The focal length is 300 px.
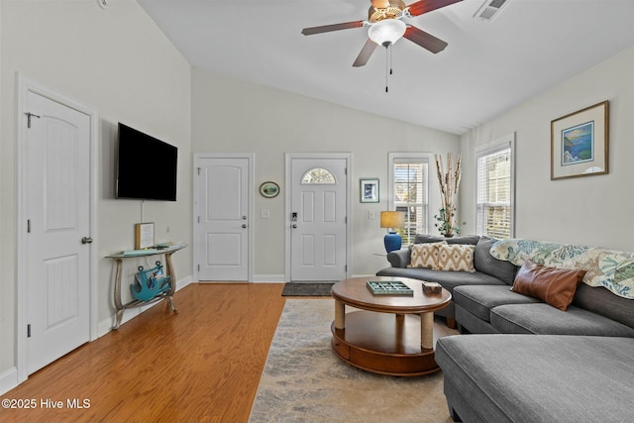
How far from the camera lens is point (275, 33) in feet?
10.9

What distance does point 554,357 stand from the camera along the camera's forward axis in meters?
1.44

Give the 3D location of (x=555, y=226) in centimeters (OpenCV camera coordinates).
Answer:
(232, 14, 297)

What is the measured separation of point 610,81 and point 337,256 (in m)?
3.64

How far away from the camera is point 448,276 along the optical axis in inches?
127

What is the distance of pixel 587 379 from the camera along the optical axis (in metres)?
1.24

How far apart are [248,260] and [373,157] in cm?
261

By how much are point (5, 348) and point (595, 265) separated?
4.08m

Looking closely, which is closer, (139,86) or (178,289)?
(139,86)

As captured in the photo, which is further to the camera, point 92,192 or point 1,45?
point 92,192

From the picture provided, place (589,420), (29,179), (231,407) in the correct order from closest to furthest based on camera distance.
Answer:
(589,420) → (231,407) → (29,179)

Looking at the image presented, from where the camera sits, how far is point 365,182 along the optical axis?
490 centimetres

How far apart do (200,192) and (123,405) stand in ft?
11.2

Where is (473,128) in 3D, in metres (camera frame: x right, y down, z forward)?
(2.32, -1.24, 4.52)

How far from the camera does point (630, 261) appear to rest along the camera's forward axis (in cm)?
203

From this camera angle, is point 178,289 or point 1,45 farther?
point 178,289

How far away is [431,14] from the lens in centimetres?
244

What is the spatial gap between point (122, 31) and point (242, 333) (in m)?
3.29

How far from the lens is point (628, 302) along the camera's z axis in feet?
6.41

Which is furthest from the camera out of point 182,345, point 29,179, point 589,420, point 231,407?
point 182,345

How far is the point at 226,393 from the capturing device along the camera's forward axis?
192 centimetres

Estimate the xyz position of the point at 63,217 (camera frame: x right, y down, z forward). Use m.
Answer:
(-2.02, 0.05, 2.44)

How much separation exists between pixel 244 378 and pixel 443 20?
3.13 m
